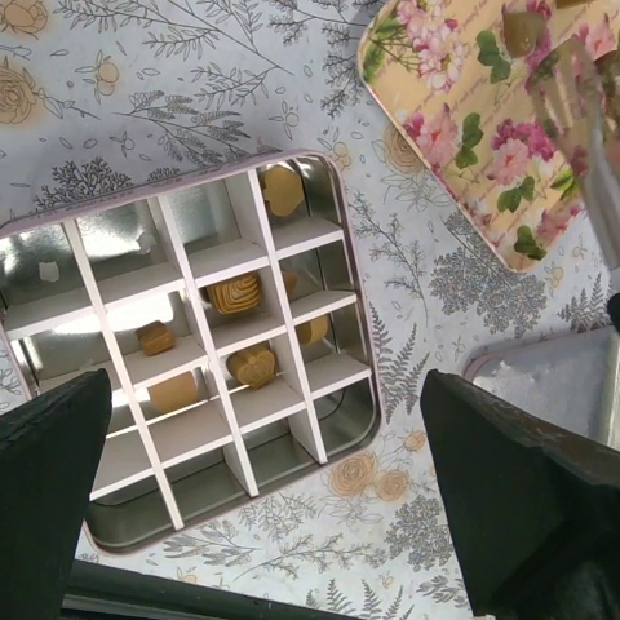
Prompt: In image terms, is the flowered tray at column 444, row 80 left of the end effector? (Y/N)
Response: N.

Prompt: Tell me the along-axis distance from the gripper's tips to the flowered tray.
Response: 27cm.

